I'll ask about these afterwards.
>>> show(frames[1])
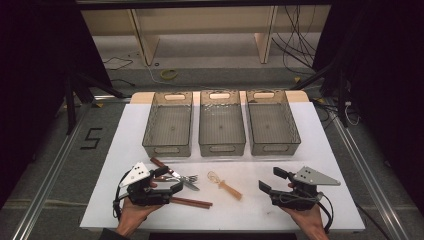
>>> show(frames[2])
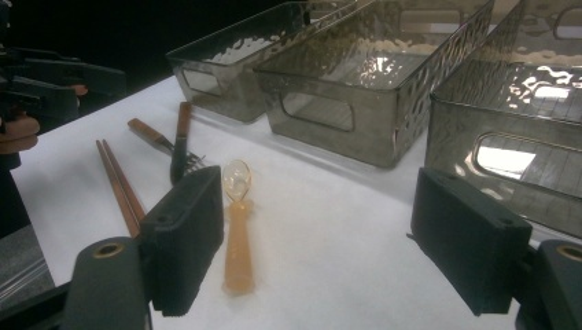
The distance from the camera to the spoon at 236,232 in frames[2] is 23cm.
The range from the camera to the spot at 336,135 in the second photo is 27cm.
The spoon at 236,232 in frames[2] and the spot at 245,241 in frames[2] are 1cm apart.
